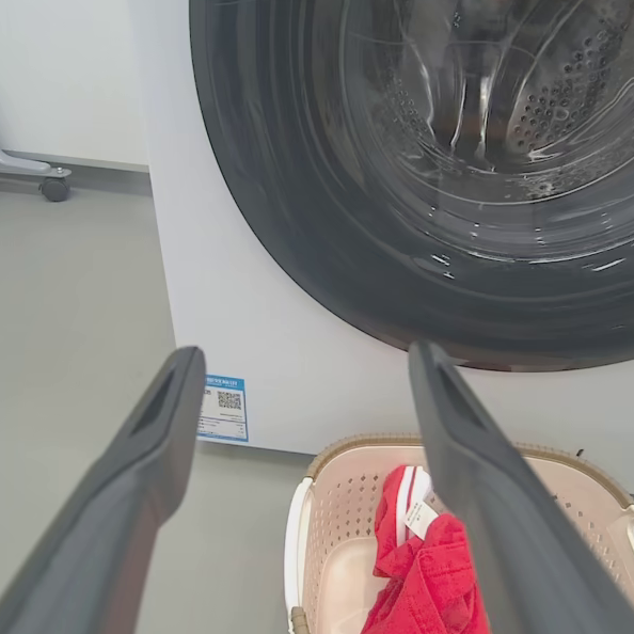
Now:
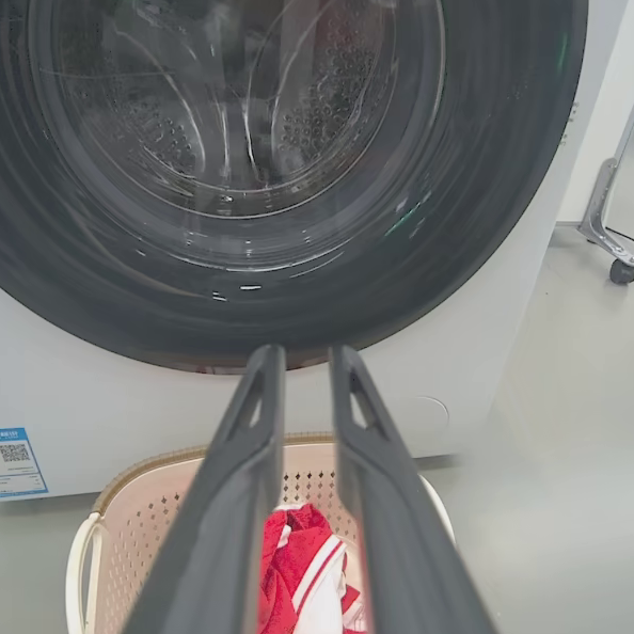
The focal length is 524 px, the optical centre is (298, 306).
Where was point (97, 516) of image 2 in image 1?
[310, 481]
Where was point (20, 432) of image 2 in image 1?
[239, 383]
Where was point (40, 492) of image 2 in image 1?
[240, 440]
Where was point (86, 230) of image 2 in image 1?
[349, 196]
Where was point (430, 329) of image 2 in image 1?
out of view
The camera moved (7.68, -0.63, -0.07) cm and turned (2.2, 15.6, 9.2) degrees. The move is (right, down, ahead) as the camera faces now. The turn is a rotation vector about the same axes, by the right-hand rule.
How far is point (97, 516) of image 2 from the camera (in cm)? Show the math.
In image 1: (310, 481)
Lens distortion: small
Without the rotation = (310, 481) rotated by (-2.2, -15.6, -9.2) degrees = (196, 516)
Disparity in x = 196 − 97 = 99 px
Pixels from centre = 196 − 298 = -102 px
Depth = (focal length × move right − pixels from centre × move ahead) ÷ disparity = (524 × 7.68 − (-102) × (-0.07)) ÷ 99 = (4024.32 − 7.14) ÷ 99 = 4017.18 ÷ 99 = 40.6 cm
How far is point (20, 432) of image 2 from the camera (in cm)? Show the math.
In image 1: (239, 383)
Lens distortion: small
Without the rotation = (239, 383) rotated by (-2.2, -15.6, -9.2) degrees = (102, 431)
Disparity in x = 102 − 20 = 82 px
Pixels from centre = 102 − 298 = -196 px
Depth = (focal length × move right − pixels from centre × move ahead) ÷ disparity = (524 × 7.68 − (-196) × (-0.07)) ÷ 82 = (4024.32 − 13.72) ÷ 82 = 4010.6 ÷ 82 = 48.9 cm
